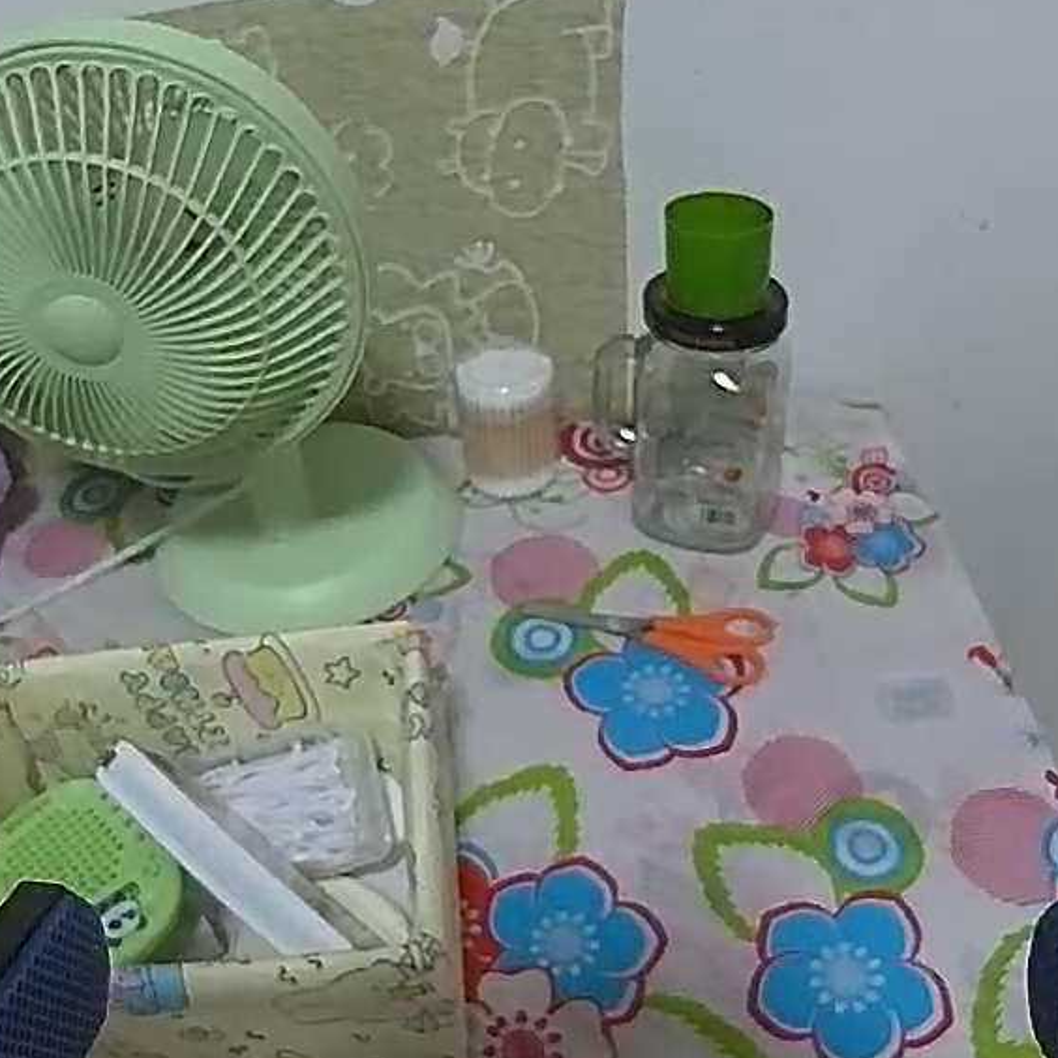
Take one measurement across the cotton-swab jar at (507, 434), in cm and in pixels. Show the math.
Real span ≈ 8.6 cm
Opposite edges: (500, 343), (512, 493)
Span in pixels = √((512 − 500)² + (493 − 343)²) = 150 px
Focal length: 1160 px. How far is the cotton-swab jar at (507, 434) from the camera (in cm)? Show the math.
Distance from the camera = focal length × real span ÷ span in pixels = 1160 × 8.6 ÷ 150 = 66.5 cm
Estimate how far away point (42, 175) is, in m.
0.375
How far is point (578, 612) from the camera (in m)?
0.592
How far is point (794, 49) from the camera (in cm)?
58.9
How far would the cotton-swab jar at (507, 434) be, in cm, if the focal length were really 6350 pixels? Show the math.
Distance from the camera = focal length × real span ÷ span in pixels = 6350 × 8.6 ÷ 150 = 364.1 cm
